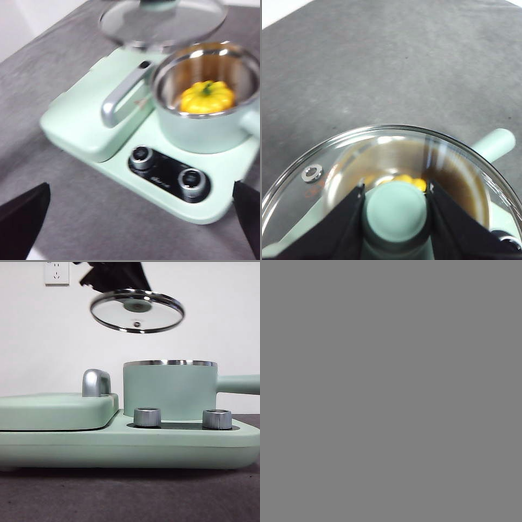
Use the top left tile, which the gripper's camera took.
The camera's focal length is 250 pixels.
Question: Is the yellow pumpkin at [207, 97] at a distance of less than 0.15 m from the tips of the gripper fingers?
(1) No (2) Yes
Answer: 1

